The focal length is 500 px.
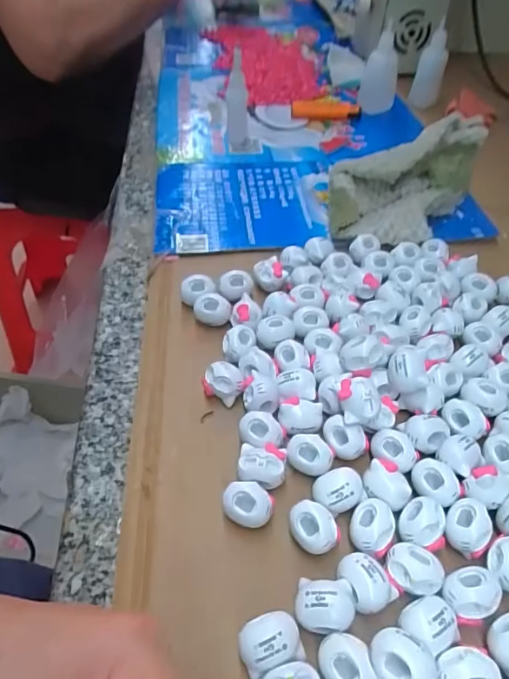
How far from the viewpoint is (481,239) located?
1.365ft

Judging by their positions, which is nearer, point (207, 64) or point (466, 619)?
point (466, 619)

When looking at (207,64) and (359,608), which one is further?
(207,64)

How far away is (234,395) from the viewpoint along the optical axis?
0.301m

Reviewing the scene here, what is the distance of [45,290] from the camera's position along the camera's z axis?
1.421 metres

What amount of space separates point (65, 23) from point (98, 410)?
1.689ft

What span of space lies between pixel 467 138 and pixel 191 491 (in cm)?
34.9

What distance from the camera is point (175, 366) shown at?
33.4cm

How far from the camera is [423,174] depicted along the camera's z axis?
0.414m

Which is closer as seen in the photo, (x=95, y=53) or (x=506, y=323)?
(x=506, y=323)

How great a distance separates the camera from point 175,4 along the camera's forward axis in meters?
0.706

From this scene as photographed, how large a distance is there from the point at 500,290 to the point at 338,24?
62.7 centimetres

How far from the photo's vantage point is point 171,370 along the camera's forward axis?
33.3 cm

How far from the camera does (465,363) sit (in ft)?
1.025

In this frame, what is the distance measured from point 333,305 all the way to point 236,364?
81mm

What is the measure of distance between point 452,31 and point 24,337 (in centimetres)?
96.7

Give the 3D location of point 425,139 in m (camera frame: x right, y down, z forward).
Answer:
(0.136, -0.159, 0.398)

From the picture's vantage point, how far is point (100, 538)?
0.848ft

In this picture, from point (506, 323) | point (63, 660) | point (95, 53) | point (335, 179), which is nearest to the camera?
point (63, 660)

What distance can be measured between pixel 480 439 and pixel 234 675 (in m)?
0.180

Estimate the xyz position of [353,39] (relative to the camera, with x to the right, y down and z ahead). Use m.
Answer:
(0.140, -0.425, 0.710)

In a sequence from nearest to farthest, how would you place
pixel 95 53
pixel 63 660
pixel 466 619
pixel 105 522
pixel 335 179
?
pixel 63 660, pixel 466 619, pixel 105 522, pixel 335 179, pixel 95 53

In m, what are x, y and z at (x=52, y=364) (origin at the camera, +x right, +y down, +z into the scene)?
(-0.225, 0.028, 0.556)
